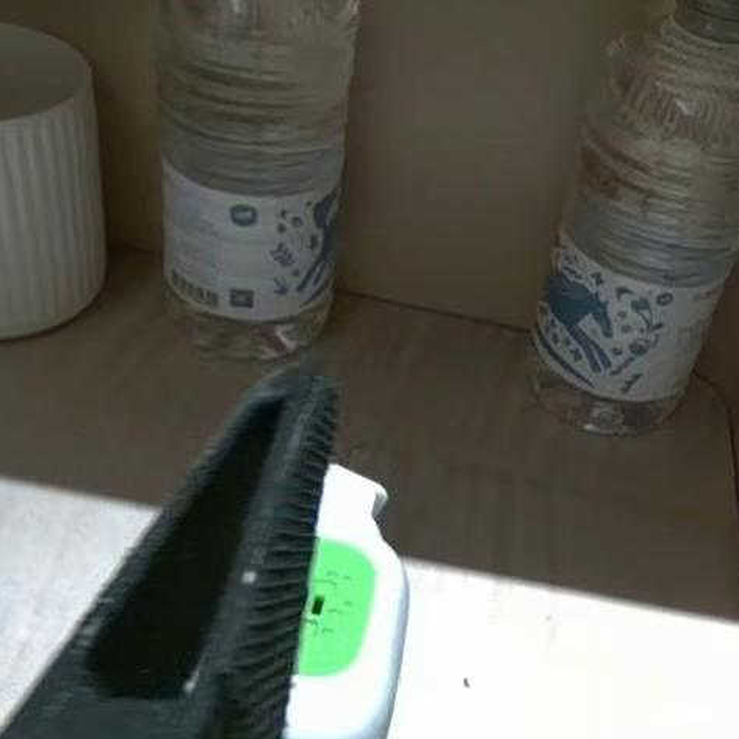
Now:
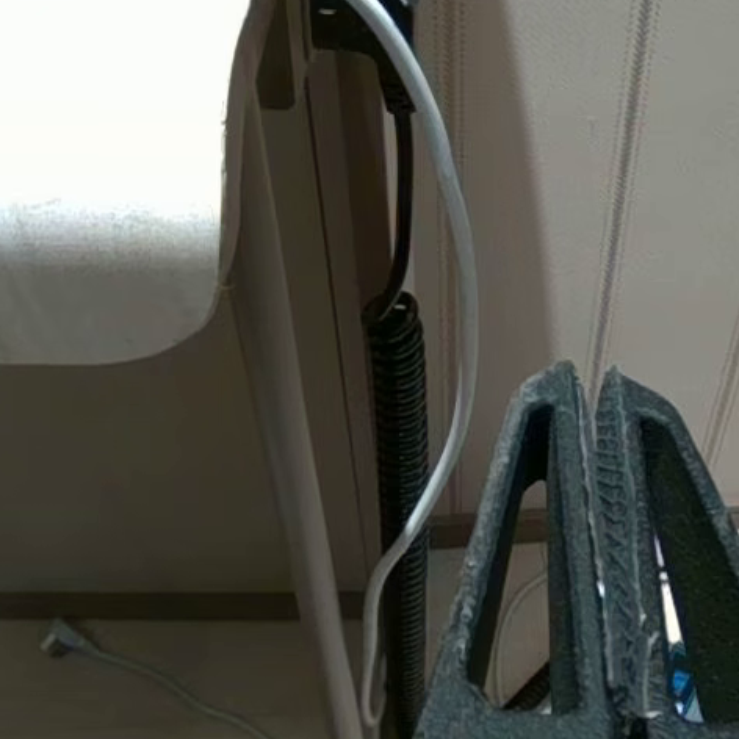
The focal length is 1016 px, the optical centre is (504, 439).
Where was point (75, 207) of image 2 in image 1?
out of view
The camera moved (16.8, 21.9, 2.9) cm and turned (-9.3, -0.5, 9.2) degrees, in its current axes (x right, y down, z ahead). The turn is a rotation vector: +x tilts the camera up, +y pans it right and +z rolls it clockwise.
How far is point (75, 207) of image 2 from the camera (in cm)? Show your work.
In image 1: out of view, so can't triangulate
Estimated depth ≈ 19.5 cm
